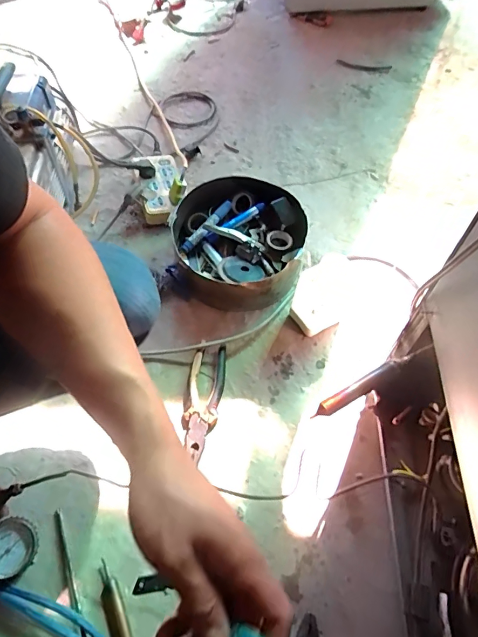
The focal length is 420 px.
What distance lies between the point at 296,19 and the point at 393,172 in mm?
784

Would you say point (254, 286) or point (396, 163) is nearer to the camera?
point (254, 286)

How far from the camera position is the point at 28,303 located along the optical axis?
33.0 centimetres

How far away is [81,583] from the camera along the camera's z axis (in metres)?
0.549

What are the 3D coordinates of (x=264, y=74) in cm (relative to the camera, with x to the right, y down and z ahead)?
(7.7, -73.0, 117.1)

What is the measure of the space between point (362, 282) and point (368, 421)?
0.264 meters

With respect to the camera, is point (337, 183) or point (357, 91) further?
point (357, 91)

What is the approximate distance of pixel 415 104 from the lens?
1.042 meters

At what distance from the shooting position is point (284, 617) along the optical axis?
28.1 cm

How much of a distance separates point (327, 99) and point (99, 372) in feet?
3.414

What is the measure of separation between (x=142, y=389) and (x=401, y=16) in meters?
1.580

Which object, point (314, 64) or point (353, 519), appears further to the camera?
point (314, 64)

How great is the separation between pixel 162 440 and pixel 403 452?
0.438 metres

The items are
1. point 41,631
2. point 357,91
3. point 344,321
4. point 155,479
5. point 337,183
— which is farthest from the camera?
point 357,91

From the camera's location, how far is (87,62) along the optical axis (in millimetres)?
1275

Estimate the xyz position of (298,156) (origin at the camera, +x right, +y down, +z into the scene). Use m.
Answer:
(0.139, -0.384, 0.950)

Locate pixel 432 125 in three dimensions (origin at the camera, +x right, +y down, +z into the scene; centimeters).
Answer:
(48.2, -48.2, 100.9)

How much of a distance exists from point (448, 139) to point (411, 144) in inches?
3.37

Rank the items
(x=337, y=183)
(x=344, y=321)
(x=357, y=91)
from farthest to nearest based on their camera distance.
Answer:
1. (x=357, y=91)
2. (x=337, y=183)
3. (x=344, y=321)

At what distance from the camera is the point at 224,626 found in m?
0.279

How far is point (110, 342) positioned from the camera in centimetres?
32.9

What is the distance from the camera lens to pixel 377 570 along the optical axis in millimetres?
559

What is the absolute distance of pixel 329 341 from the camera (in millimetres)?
713
